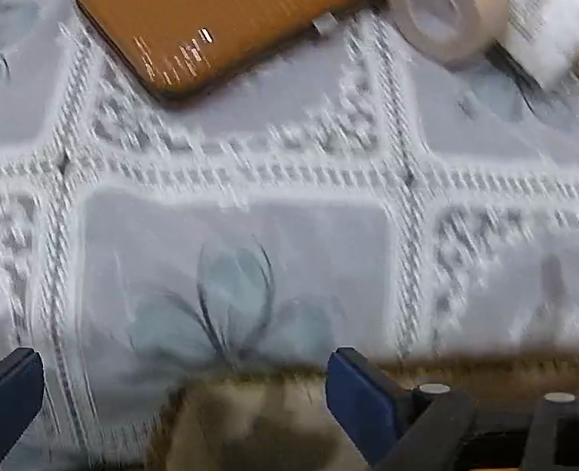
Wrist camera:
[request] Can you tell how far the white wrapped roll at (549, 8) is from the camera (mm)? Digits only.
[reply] 208
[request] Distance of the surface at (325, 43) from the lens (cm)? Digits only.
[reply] 22.8
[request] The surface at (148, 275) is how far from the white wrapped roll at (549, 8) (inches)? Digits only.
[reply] 7.5
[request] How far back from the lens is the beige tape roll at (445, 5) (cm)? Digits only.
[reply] 20.8
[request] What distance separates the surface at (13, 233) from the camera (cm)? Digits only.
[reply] 18.0
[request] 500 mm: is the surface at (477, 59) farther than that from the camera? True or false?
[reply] false
